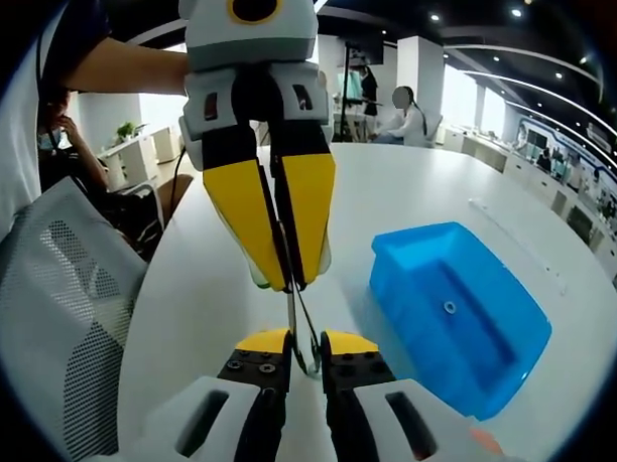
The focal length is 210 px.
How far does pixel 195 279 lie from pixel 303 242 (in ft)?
0.58

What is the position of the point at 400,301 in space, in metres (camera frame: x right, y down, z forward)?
(0.069, 0.052, 0.143)

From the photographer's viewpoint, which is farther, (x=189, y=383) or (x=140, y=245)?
(x=140, y=245)

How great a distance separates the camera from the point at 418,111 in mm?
1725

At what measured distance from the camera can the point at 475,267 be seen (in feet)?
0.56

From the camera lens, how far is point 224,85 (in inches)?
3.51

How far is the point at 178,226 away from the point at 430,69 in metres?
4.58

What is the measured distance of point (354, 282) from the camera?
20.0 cm

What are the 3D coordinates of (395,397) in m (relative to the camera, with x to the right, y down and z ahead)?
(0.028, 0.054, 0.050)

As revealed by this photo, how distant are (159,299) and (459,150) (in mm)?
3283

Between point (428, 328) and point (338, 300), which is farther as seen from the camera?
point (338, 300)

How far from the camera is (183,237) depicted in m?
0.25

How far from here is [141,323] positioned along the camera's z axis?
14.3 centimetres

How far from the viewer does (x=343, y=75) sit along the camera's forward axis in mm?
1544

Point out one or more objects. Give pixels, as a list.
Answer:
- container (487, 364)
- mesh chair (44, 319)

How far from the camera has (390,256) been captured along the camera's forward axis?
150 millimetres

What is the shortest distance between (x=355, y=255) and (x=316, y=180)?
167 millimetres

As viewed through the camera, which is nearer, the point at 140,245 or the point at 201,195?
the point at 201,195
